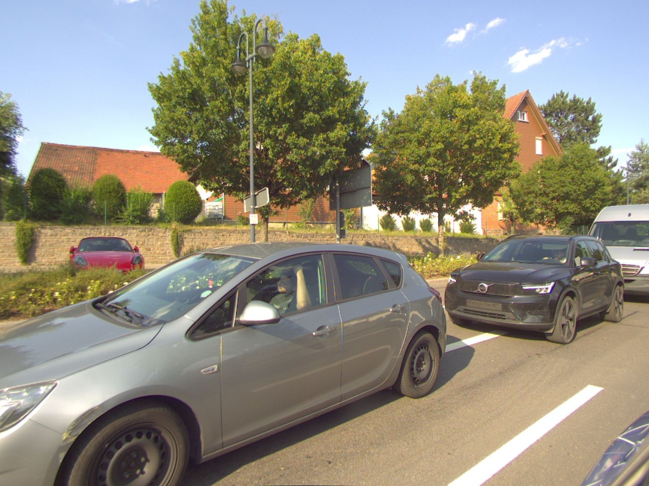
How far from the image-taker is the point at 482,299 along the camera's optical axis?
20.9 feet

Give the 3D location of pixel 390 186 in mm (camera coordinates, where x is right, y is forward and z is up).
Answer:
(2973, 18351, 2481)

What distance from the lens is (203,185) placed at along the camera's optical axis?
13.6 m

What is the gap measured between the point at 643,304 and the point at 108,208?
21.9 meters

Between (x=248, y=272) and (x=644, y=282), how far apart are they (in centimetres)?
1104

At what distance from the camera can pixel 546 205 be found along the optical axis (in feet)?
79.1

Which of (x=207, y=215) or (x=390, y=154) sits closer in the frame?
(x=390, y=154)

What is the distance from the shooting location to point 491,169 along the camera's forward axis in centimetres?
1734

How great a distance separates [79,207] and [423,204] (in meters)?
17.1

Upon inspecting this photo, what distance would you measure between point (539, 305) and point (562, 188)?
20.4 metres

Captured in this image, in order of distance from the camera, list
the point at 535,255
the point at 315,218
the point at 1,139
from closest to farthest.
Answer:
the point at 535,255
the point at 1,139
the point at 315,218

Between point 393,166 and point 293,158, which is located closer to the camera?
point 293,158

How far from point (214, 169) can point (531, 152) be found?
3330 cm

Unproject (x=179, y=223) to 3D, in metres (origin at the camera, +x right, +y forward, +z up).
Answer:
(-8.23, 22.46, 1.07)

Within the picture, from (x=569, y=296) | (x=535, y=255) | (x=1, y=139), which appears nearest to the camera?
(x=569, y=296)

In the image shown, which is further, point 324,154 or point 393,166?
point 393,166

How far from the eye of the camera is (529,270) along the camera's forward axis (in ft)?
20.5

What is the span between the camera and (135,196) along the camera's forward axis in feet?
69.6

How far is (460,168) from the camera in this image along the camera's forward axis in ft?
61.0

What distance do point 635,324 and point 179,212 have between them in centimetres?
2015

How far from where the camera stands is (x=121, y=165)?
127ft

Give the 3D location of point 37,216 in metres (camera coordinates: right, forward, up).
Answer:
(-14.35, 19.53, 1.27)

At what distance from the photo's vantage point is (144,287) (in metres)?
3.40
